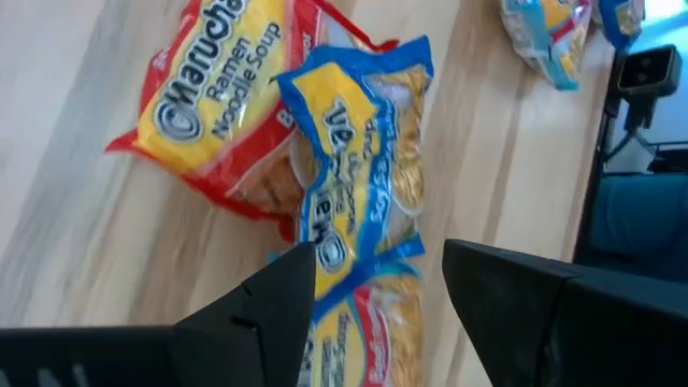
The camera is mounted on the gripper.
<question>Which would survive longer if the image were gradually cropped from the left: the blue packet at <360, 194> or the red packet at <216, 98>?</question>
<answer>The blue packet.</answer>
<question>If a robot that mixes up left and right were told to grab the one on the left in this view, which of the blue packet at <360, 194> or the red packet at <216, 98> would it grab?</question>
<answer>The blue packet.</answer>
